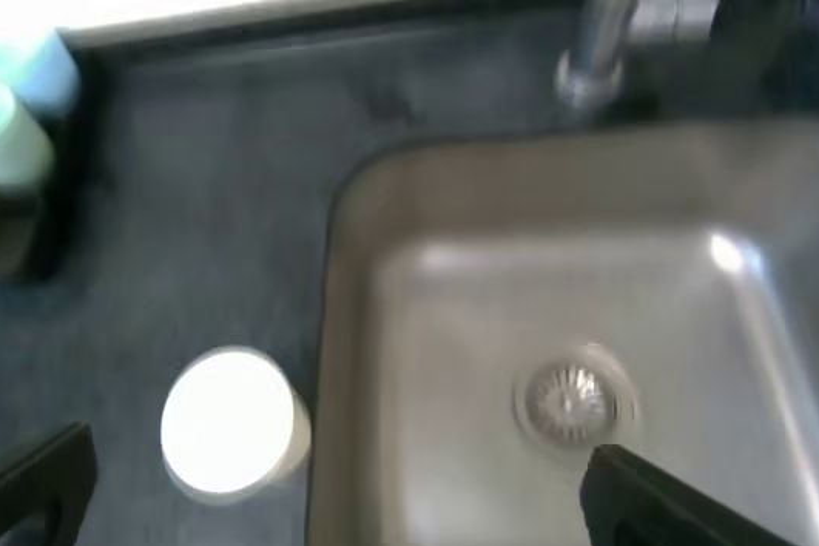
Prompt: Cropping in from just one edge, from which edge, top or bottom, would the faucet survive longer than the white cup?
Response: bottom

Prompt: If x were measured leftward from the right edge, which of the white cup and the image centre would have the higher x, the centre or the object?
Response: the object

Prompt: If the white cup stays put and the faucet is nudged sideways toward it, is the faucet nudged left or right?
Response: left

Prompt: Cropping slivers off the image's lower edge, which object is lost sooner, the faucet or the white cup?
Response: the white cup

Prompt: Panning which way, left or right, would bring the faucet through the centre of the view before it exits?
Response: right

